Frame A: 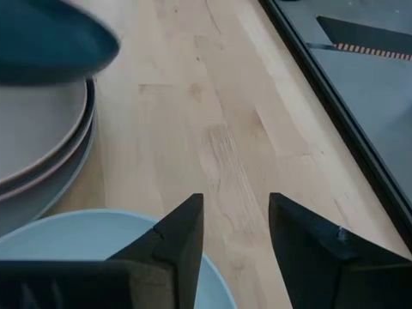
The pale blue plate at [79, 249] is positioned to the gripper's left.
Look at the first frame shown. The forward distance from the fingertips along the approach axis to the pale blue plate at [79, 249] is 0.065 m.
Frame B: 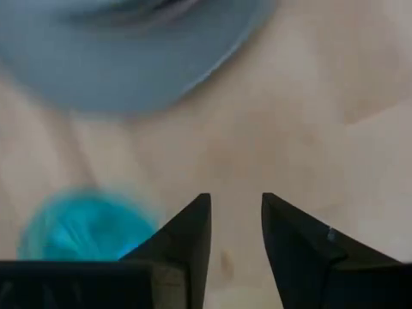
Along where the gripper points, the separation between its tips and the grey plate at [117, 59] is 0.115 m.
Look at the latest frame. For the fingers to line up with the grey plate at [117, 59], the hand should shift 0.075 m left.
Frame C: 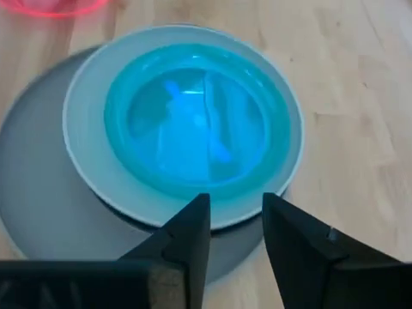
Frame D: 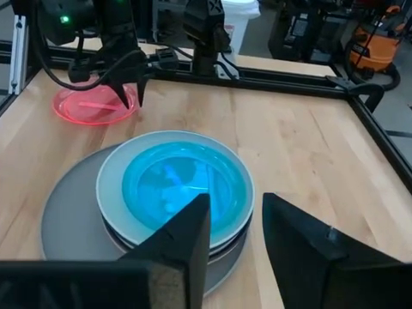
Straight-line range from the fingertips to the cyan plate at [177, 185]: 0.264 m.
